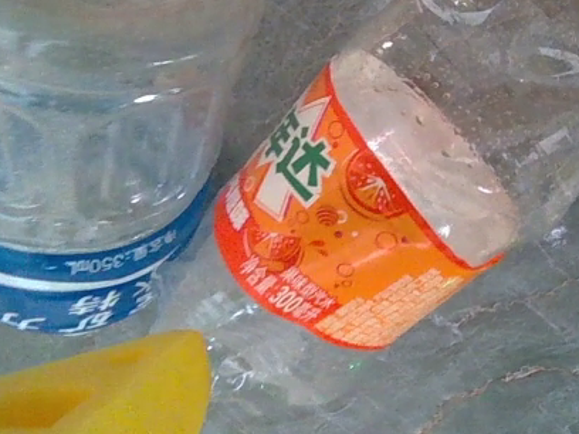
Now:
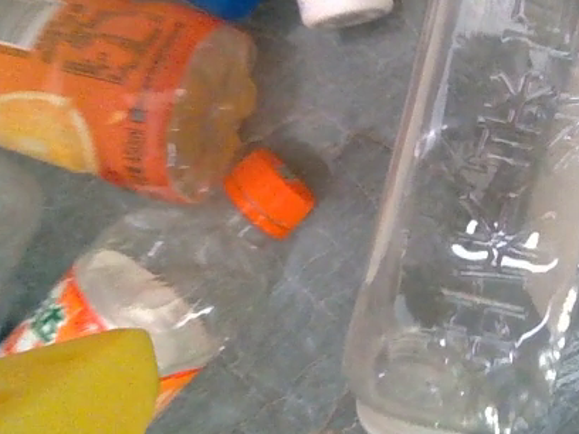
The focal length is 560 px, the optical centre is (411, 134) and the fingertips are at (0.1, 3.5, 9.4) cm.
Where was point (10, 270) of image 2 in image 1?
[234, 75]
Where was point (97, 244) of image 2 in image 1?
[360, 37]
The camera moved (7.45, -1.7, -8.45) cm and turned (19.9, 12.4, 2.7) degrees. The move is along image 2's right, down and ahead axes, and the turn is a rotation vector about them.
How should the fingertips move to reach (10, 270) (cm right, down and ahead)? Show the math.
Same point in image 1: (234, 75)
Lens distortion: small
Without the rotation = (234, 75) rotated by (-19.9, -12.4, -2.7) degrees = (82, 290)
Shift in x = 82 - 10 = 72 px
Pixels from centre = 82 - 411 = -329 px
Depth = (focal length * move right - pixels from centre * move ahead) / shift = (560 * 7.45 - (-329) * (-8.45)) / 72 = (4172 - 2780.05) / 72 = 1391.95 / 72 = 19.3 cm
Right of the camera ≈ -14.0 cm
Down from the camera ≈ 4.7 cm
From the fingertips = (right, down, depth) - fingertips = (-14.0, 4.7, 19.3) - (0.1, 3.5, 9.4) = (-14.1, 1.2, 9.9) cm
Would closing now pinch that exact spot? no
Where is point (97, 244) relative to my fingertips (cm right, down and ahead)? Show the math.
Same point in image 1: (360, 37)
Lens distortion: small
Without the rotation = (360, 37) rotated by (-19.9, -12.4, -2.7) degrees = (232, 240)
Shift in x = 232 - 97 = 135 px
Pixels from centre = 232 - 411 = -179 px
Depth = (focal length * move right - pixels from centre * move ahead) / shift = (560 * 7.45 - (-179) * (-8.45)) / 135 = (4172 - 1512.55) / 135 = 2659.45 / 135 = 19.7 cm
Right of the camera ≈ -11.2 cm
Down from the camera ≈ 3.9 cm
From the fingertips = (right, down, depth) - fingertips = (-11.2, 3.9, 19.7) - (0.1, 3.5, 9.4) = (-11.3, 0.4, 10.3) cm
Would closing now pinch that exact spot? no
